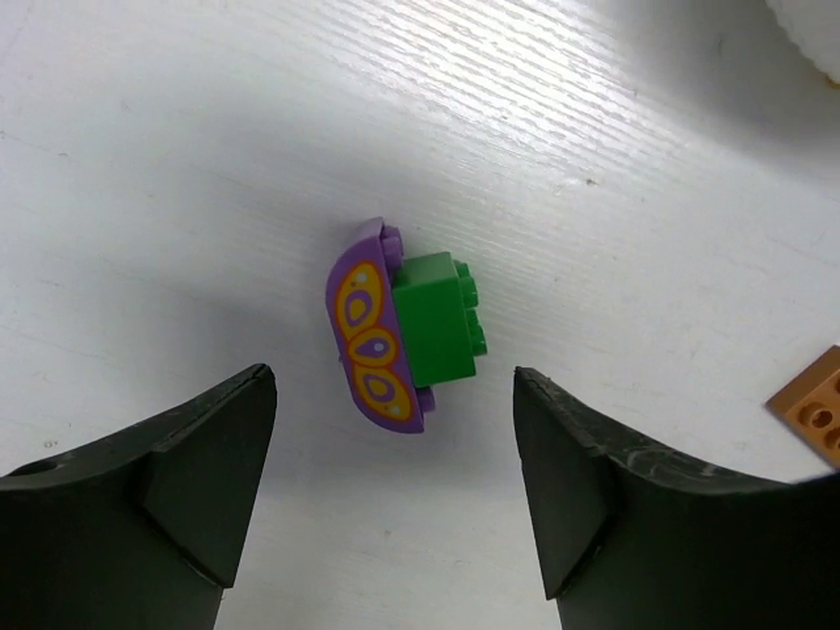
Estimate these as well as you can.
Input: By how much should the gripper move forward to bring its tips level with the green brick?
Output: About 1.5 centimeters.
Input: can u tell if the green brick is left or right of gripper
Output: Right.
